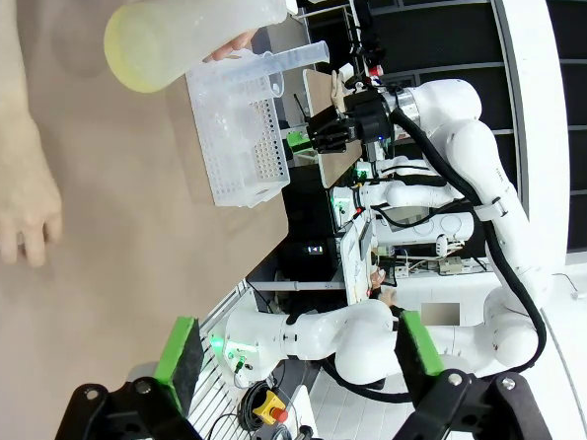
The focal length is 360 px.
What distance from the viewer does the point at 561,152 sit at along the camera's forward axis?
11.868 ft

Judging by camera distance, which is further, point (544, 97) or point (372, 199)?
point (544, 97)

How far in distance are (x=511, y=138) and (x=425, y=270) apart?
2.184 meters

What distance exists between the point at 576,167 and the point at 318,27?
392.2 centimetres

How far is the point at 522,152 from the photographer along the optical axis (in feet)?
12.846

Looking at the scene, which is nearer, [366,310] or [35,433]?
[35,433]

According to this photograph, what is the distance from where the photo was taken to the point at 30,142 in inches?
9.87

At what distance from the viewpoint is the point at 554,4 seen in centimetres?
303.5

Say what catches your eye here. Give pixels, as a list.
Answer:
- flask [189, 31]
- solution [134, 64]

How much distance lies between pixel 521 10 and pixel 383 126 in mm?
4543

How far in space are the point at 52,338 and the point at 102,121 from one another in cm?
27.0

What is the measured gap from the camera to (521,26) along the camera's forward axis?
3.341m

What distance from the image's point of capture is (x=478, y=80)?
3.969 m

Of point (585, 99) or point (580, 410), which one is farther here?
point (585, 99)

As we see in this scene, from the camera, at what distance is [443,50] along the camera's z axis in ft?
13.219

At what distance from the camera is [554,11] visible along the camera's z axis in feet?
10.076

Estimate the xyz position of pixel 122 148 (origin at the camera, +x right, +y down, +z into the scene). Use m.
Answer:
(-0.229, -0.096, 0.436)

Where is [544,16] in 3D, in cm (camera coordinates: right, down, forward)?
(313.4, -258.8, 315.1)
